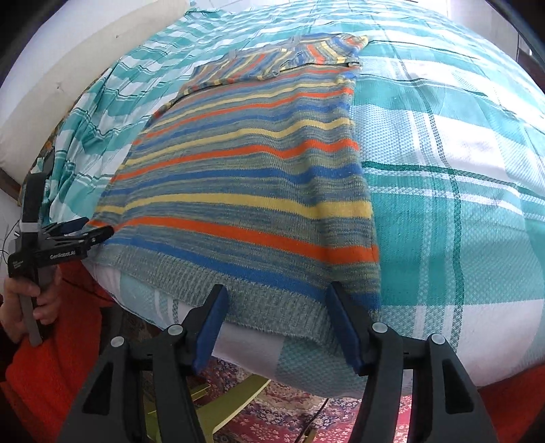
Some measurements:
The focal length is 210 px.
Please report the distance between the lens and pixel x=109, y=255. 17.8 cm
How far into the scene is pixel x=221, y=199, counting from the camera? 15.3 cm
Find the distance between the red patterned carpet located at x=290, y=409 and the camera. 43.9 cm
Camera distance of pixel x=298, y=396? 45.4 cm
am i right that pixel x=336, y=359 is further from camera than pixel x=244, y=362 No
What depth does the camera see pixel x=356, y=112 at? 15.7 cm
